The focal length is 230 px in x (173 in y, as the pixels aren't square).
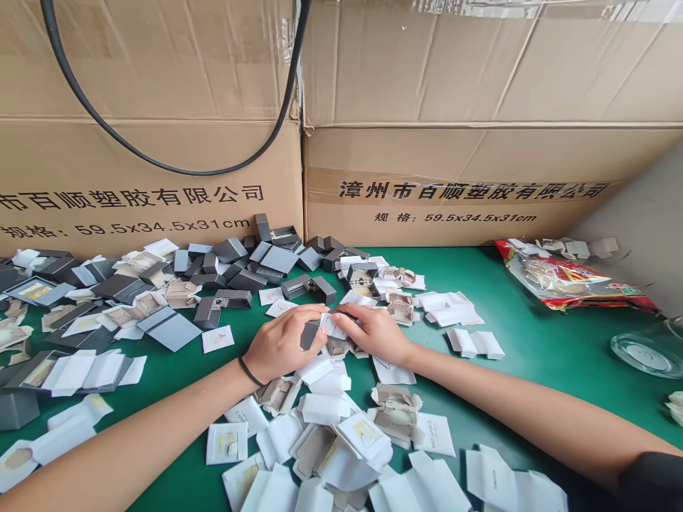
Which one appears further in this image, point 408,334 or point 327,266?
point 327,266

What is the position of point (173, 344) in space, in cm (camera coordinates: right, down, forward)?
(-22.6, 15.9, 28.1)

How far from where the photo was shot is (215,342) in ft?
0.993

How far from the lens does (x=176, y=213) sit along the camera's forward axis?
13.89 inches

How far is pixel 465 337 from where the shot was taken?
13.95 inches

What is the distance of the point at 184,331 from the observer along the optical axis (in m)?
0.294

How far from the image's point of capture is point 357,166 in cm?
36.0

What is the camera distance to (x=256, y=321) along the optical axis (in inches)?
13.72

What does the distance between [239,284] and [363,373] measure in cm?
25.7

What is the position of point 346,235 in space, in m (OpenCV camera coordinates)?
(0.008, -0.057, 0.494)

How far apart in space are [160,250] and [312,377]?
0.366 meters

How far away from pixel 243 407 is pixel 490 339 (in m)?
0.343

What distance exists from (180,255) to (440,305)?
0.467 m

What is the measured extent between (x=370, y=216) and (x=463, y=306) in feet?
0.875

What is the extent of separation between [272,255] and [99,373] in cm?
27.4

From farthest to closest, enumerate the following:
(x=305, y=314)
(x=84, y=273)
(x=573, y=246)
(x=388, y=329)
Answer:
(x=573, y=246)
(x=84, y=273)
(x=388, y=329)
(x=305, y=314)

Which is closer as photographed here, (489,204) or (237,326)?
(237,326)

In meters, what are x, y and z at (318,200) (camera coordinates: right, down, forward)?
(-0.043, -0.134, 0.412)

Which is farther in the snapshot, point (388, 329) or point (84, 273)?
point (84, 273)

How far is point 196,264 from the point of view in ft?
1.225

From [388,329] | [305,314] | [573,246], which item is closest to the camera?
[305,314]

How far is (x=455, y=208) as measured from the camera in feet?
1.508

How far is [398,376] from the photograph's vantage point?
0.301 meters
